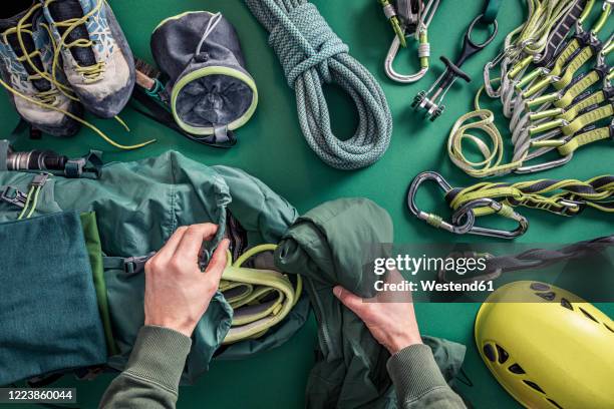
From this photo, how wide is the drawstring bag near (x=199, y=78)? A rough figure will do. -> 15 centimeters
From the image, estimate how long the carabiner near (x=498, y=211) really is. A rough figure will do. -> 10 centimeters
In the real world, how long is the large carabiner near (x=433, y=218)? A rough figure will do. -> 10 centimeters
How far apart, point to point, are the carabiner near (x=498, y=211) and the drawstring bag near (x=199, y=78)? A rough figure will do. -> 45 centimeters
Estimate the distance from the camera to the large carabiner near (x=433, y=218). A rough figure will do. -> 80 centimeters
